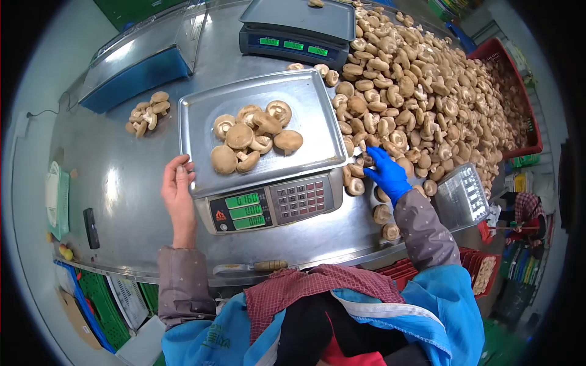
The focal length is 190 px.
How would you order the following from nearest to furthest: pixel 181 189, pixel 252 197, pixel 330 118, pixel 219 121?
1. pixel 181 189
2. pixel 219 121
3. pixel 330 118
4. pixel 252 197

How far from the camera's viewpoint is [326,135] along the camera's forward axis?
0.376 m

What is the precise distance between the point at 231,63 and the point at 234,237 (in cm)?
52.4

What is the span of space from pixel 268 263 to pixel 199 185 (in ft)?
0.828

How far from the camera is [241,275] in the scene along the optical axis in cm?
43.3

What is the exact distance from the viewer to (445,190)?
1.403ft

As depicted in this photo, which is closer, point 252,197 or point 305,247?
point 252,197

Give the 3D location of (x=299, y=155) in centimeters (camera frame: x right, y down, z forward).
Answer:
(2.4, -6.3, 37.1)

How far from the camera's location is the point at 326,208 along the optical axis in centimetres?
43.7

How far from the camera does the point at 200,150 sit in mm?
362

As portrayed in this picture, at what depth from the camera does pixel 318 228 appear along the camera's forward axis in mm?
472

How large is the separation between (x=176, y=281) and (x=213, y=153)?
23.2 cm

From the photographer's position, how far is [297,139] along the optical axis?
1.090 ft

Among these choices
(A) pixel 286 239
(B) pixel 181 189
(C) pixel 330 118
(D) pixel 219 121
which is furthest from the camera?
(A) pixel 286 239

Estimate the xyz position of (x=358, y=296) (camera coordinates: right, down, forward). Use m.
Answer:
(0.101, 0.154, 0.218)

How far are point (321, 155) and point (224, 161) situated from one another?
0.624 feet

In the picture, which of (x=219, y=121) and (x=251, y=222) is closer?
(x=219, y=121)

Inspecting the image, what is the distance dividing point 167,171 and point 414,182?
2.139ft

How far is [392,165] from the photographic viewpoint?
0.374 m

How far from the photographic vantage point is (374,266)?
1252 millimetres

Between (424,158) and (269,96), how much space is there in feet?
1.556

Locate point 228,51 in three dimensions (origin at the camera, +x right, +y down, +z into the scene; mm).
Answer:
(-196, -454, 483)

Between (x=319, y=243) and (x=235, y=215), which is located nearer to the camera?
(x=235, y=215)
